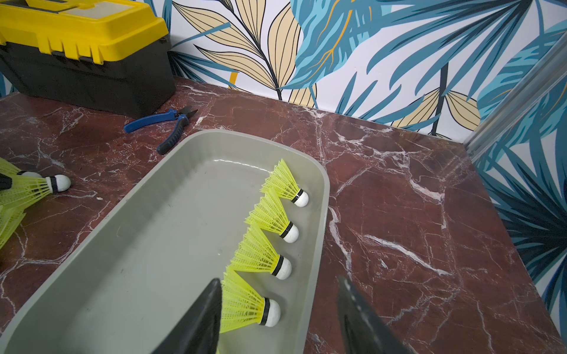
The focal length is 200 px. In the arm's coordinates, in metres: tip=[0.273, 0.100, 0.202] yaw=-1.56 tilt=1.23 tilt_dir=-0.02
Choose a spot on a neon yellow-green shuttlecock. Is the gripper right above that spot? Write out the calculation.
Neon yellow-green shuttlecock: pixel (247, 309)
Where the gripper would land: (265, 341)
Offset right in the picture: about -0.023 m
Offset up in the picture: about 0.022 m
Picture right, in the arm's axes = (cos(yaw), sin(yaw)) = (cos(-1.56), sin(-1.56)) = (0.011, -1.000)
Picture up, in the arm's axes = (-sin(yaw), cos(yaw)) = (1.000, 0.011)
Move = offset right * picture right + offset up * picture up = -0.023 * (0.011, -1.000) + 0.022 * (1.000, 0.011) = (0.022, 0.023) m
Target = tip + move = (0.273, 0.100) + (0.022, 0.023) = (0.295, 0.123) m
Length of the move = sqrt(0.022^2 + 0.023^2) = 0.032 m
Lined up (within 0.02 m)? 0.032 >= 0.02, so no
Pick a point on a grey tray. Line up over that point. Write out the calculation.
Grey tray: pixel (113, 300)
Where the gripper would land: (265, 341)
Offset right in the picture: about -0.188 m
Offset up in the picture: about 0.034 m
Picture right, in the arm's axes = (cos(yaw), sin(yaw)) = (cos(-1.56), sin(-1.56)) = (0.011, -1.000)
Picture up, in the arm's axes = (-sin(yaw), cos(yaw)) = (1.000, 0.011)
Move = offset right * picture right + offset up * picture up = -0.188 * (0.011, -1.000) + 0.034 * (1.000, 0.011) = (0.032, 0.188) m
Target = tip + move = (0.273, 0.100) + (0.032, 0.188) = (0.305, 0.288) m
Length of the move = sqrt(0.032^2 + 0.188^2) = 0.191 m
Lined up already (within 0.02 m)? 0.191 >= 0.02, so no
